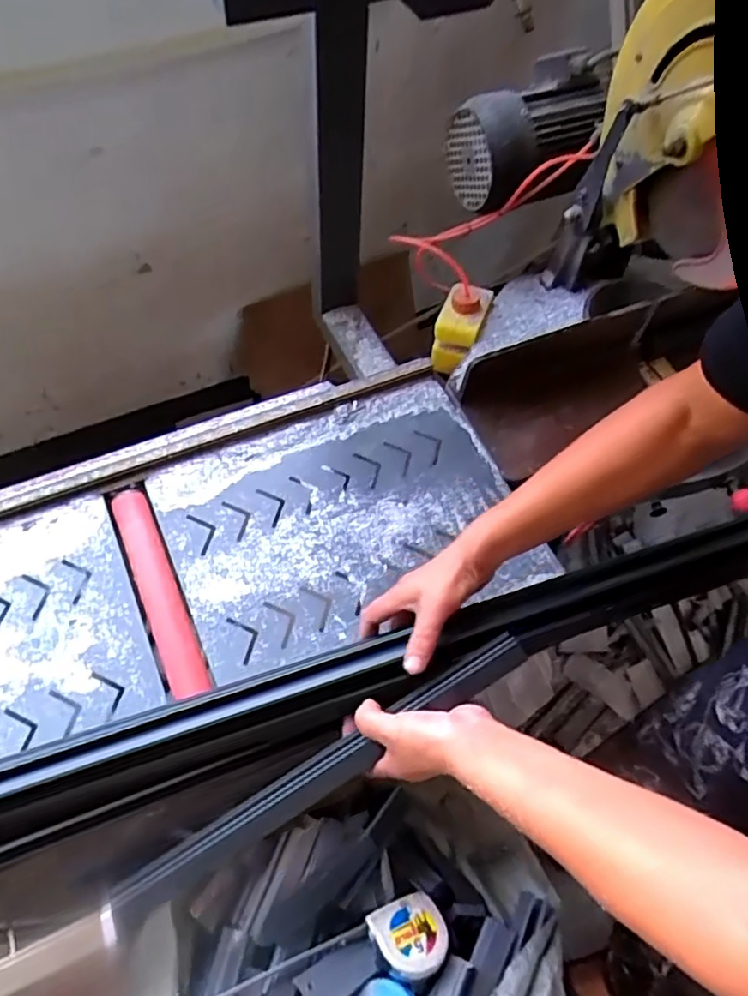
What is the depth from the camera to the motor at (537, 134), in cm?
88.4
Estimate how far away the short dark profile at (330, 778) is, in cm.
54.0
